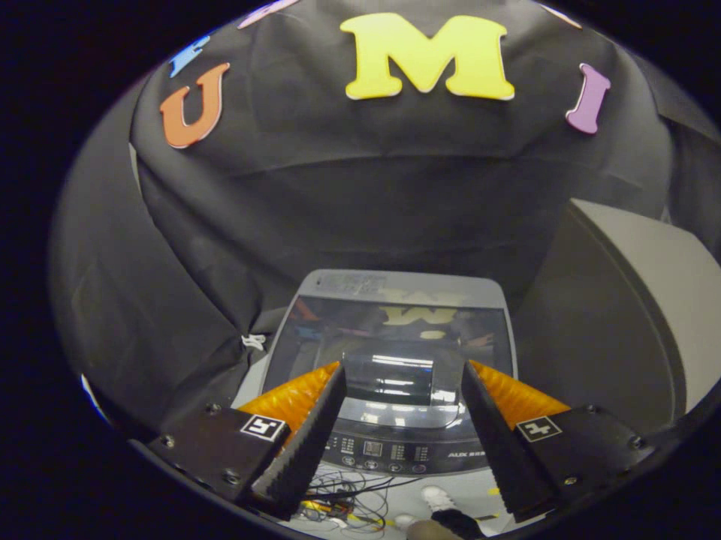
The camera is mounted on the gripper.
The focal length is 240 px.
[request] Find the depth of the grey top-loading washing machine near [402, 286]. Don't guess: give "not visible" if it isn't shown.
[reply] I'd estimate 37.7 centimetres.
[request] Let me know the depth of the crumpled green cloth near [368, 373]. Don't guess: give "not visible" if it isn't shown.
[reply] not visible
